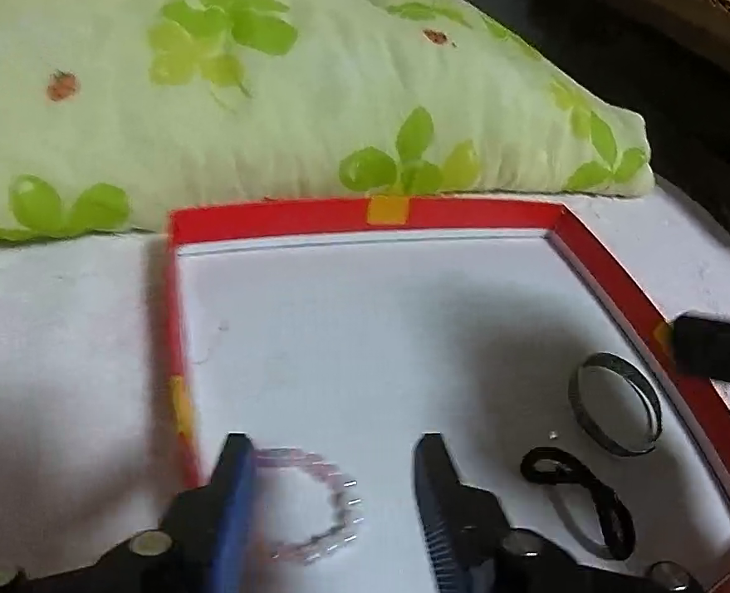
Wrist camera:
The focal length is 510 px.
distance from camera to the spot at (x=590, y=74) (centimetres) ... 101
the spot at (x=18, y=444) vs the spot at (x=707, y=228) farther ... spot at (x=707, y=228)
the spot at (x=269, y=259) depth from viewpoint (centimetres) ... 28
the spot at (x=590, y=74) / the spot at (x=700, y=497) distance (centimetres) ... 106
